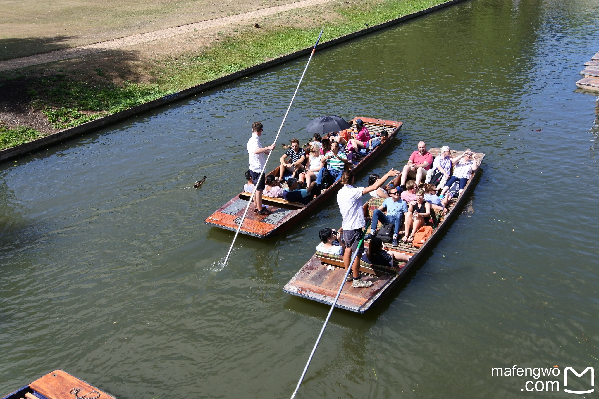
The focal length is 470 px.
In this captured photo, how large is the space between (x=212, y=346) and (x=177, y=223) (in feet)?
15.4

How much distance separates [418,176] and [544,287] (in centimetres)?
440

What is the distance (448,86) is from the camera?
21859mm

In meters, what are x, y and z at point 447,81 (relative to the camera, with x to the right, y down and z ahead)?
(7.18, -5.75, 22.64)

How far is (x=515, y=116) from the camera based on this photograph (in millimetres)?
18000

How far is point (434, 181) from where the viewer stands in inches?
501

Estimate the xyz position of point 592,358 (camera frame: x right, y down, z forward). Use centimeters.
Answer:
(480, 261, 763)

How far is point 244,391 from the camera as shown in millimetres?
7516

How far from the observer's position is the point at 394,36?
107 feet

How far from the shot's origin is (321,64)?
27.2 meters

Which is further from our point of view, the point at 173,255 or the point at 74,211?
the point at 74,211

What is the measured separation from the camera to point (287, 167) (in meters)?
13.3

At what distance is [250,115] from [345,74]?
24.4ft

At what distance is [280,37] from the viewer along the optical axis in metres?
31.5

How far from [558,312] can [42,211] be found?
13253 mm

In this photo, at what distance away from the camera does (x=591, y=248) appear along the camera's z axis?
10.2 metres

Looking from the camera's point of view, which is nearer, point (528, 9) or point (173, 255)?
point (173, 255)

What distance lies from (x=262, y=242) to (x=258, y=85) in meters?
14.8

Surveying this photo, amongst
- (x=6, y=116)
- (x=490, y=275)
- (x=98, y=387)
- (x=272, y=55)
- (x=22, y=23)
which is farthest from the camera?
(x=22, y=23)

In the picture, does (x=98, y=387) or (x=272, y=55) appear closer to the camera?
(x=98, y=387)

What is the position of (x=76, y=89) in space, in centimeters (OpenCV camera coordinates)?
(-1044, -513, 2175)

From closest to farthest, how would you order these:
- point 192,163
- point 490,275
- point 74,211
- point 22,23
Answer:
1. point 490,275
2. point 74,211
3. point 192,163
4. point 22,23

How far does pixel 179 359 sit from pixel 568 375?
253 inches
